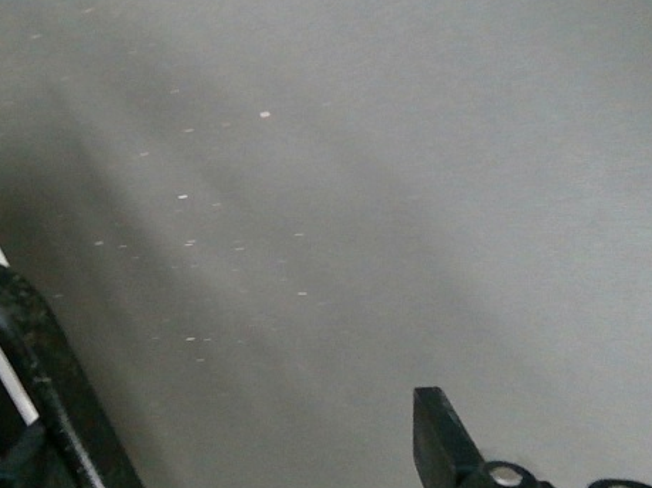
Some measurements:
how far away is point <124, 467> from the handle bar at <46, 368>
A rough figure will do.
roughly 4cm
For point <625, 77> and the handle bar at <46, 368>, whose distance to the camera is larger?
point <625, 77>
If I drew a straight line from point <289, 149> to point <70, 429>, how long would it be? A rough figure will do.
roughly 18cm
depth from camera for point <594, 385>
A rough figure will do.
roughly 32cm
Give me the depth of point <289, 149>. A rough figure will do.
roughly 27cm
